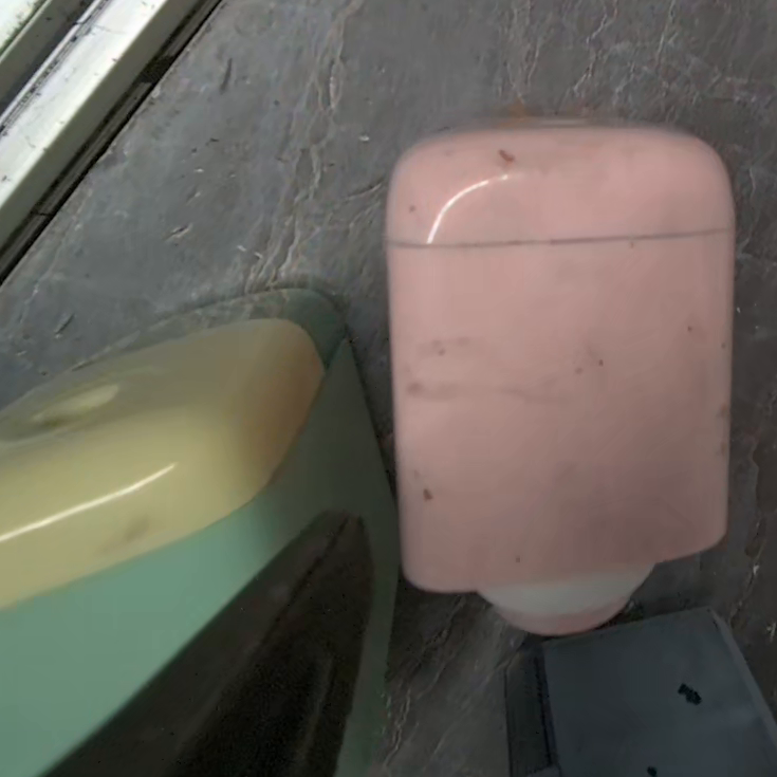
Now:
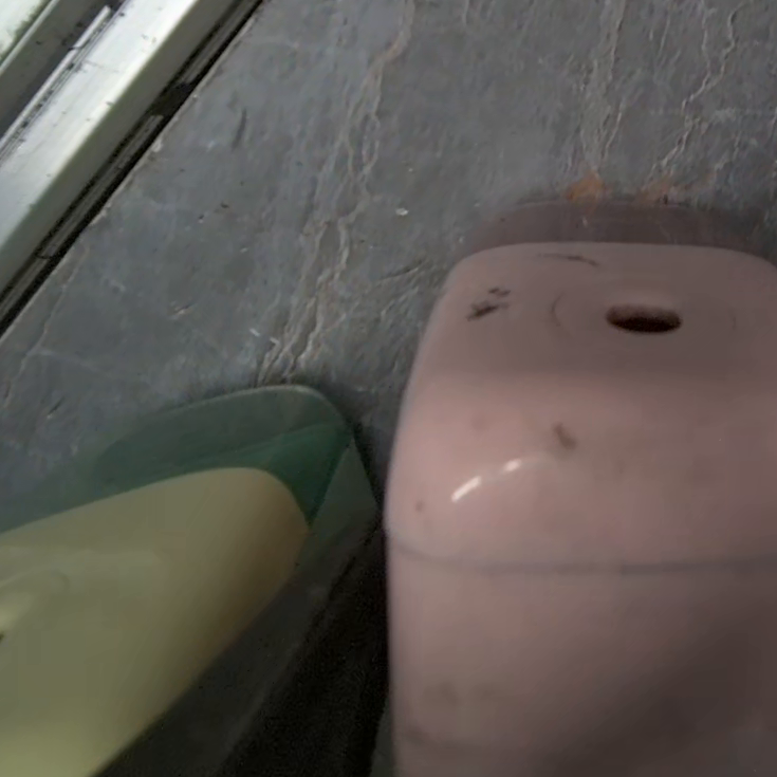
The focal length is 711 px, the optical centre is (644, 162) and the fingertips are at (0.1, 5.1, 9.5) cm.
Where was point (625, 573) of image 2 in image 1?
[555, 245]
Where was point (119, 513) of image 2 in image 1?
[171, 349]
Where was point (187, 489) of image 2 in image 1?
[226, 331]
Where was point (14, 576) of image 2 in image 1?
[101, 380]
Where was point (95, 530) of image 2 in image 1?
[154, 358]
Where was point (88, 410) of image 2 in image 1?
[93, 327]
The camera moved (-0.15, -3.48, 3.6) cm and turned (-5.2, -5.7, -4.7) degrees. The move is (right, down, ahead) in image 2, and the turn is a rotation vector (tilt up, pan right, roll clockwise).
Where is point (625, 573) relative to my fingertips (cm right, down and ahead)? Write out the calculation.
Same point in image 1: (555, 245)
Lens distortion: small
With the camera's turn undone = (555, 245) rotated by (5.2, 5.7, 4.7) degrees = (623, 175)
Parallax in y = 175 − 573 = -398 px
Pixels from centre = 175 − 162 = 13 px
Depth = (focal length × move down − pixels from centre × move ahead) / parallax = (711 × (-3.48) − 13 × 3.6) / (-398) = (-2474.28 − 46.8) / (-398) = -2521.08 / (-398) = 6.3 cm
Right of the camera ≈ -0.2 cm
Down from the camera ≈ 3.4 cm
Offset = (right, down, depth) − fingertips = (-0.2, 3.4, 6.3) − (0.1, 5.1, 9.5) = (-0.3, -1.7, -3.2) cm
Between the fingers? no
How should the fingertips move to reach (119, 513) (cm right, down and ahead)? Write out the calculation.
Same point in image 1: (171, 349)
Lens distortion: small
With the camera's turn undone = (171, 349) rotated by (5.2, 5.7, 4.7) degrees = (264, 239)
Parallax in y = 239 − 513 = -274 px
Pixels from centre = 239 − 162 = 77 px
Depth = (focal length × move down − pixels from centre × move ahead) / parallax = (711 × (-3.48) − 77 × 3.6) / (-274) = (-2474.28 − 277.2) / (-274) = -2751.48 / (-274) = 10.0 cm
Right of the camera ≈ -7.4 cm
Down from the camera ≈ 4.6 cm
Offset = (right, down, depth) − fingertips = (-7.4, 4.6, 10.0) − (0.1, 5.1, 9.5) = (-7.5, -0.5, 0.5) cm
Between the fingers? no
